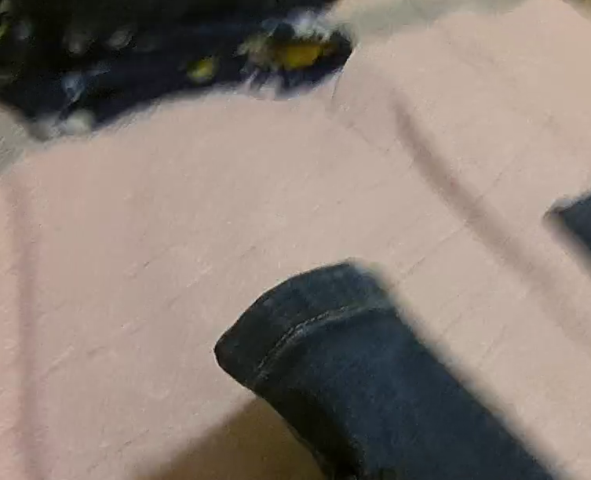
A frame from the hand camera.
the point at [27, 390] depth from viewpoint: 8 inches.
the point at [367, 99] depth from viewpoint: 17 inches.
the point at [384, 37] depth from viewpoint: 21 inches.
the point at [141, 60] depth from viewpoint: 13 inches.
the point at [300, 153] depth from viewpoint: 14 inches.
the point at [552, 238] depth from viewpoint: 15 inches.
